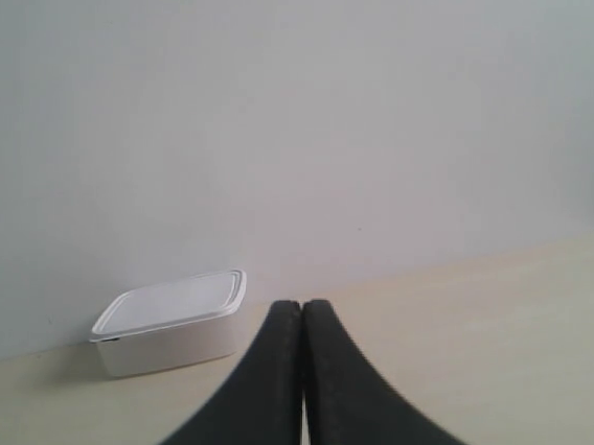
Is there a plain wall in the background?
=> Yes, there is.
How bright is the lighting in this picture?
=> Fairly dim and soft.
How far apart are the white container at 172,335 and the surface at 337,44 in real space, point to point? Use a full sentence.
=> The distance of the white container at 172,335 from the surface at 337,44 is about 41.3 centimeters.
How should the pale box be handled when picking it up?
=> Grip it gently by its opposite sides and keep it level in case something is inside.
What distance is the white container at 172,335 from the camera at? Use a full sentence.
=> The image puts the white container at 172,335 at a depth of 63.3 centimeters.
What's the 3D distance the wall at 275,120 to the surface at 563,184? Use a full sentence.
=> The distance separating the wall at 275,120 and the surface at 563,184 is roughly 40.8 centimeters.
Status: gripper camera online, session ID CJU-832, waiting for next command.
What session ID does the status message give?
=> The session ID is CJU-832.
